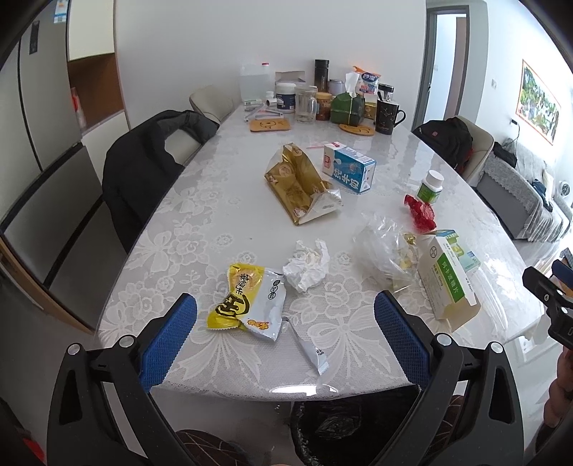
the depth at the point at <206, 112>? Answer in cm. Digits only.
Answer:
70.1
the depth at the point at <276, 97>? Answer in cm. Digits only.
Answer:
80.9
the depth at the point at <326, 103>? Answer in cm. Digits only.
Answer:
70.5
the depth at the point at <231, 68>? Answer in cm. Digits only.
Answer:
92.8
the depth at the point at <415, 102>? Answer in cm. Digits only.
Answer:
101.7
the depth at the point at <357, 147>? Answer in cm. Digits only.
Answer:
58.0
